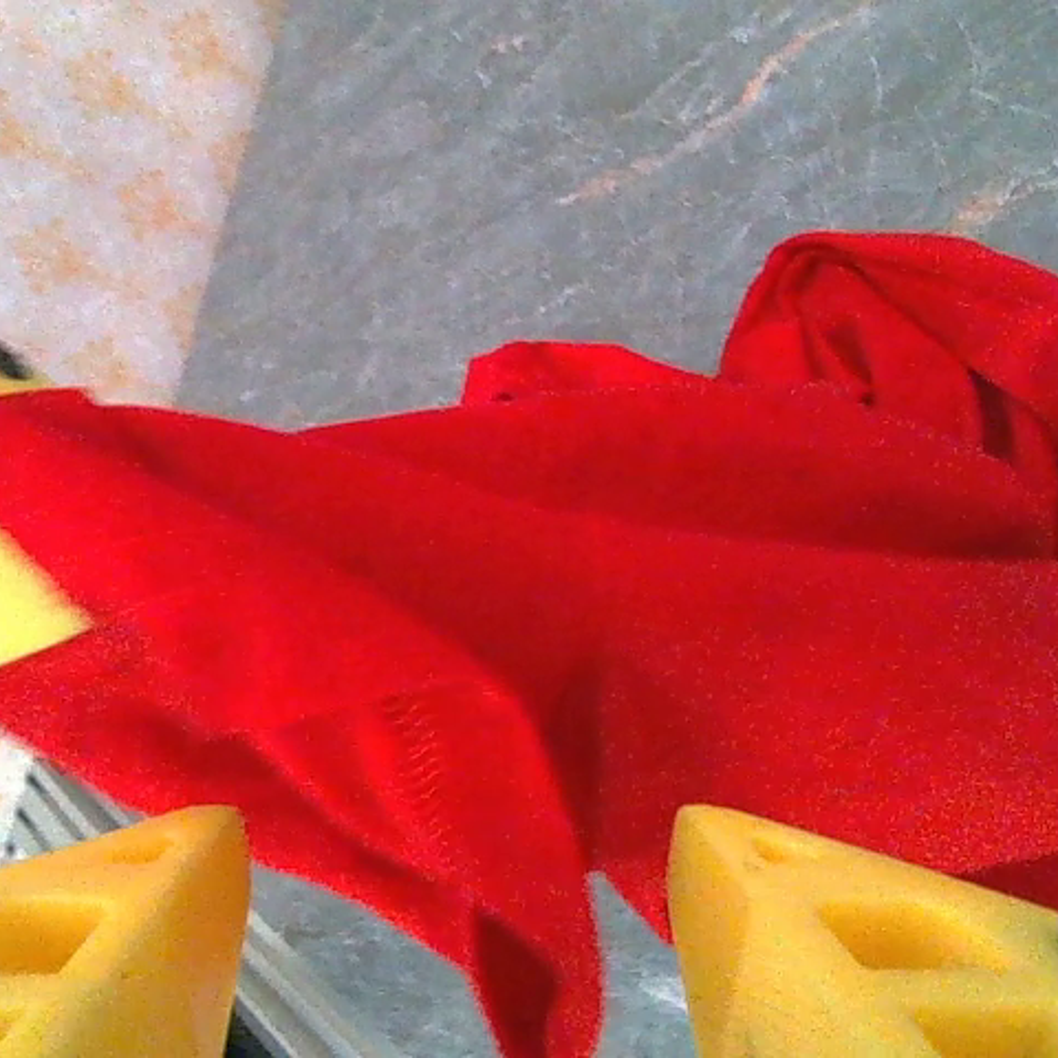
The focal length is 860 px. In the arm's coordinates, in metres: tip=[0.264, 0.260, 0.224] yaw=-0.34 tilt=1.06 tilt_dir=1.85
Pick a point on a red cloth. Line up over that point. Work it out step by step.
Red cloth: pixel (827, 589)
Spot straight below the gripper: (542, 843)
Offset right in the image ~ 0.016 m
Offset up in the image ~ 0.038 m
Image right, in the arm's axes = (cos(yaw), sin(yaw)) = (cos(-0.34), sin(-0.34)) = (0.943, -0.333)
Image up, in the arm's axes = (-sin(yaw), cos(yaw)) = (0.333, 0.943)
Move = offset right * image right + offset up * image up = 0.016 * (0.943, -0.333) + 0.038 * (0.333, 0.943) = (0.028, 0.031) m
Target = tip + move = (0.264, 0.260) + (0.028, 0.031) = (0.292, 0.291) m
Length of the move = sqrt(0.028**2 + 0.031**2) = 0.042 m
Lined up to begin with (within 0.02 m)? 0.042 >= 0.02, so no
